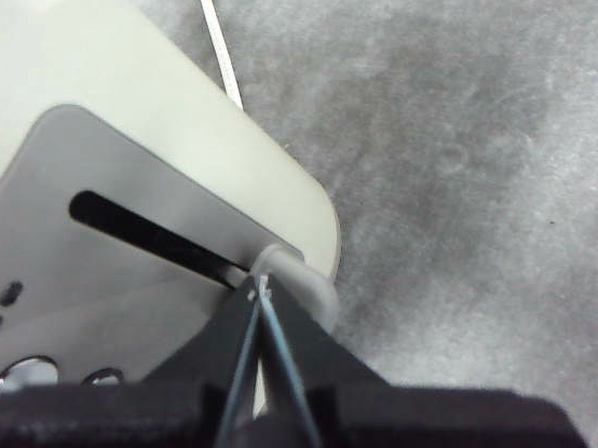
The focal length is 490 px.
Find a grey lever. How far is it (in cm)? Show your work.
Location: (295, 279)
Endpoints: (261, 254), (338, 312)
Apparent span = √((338 − 261)² + (312 − 254)²) = 96 px
Actual span ≈ 2.9 cm
Distance = focal length × actual span / apparent span = 490 × 2.9 / 96 = 14.8 cm
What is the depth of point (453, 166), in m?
0.200
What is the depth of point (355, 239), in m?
0.210
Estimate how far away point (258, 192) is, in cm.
14.5
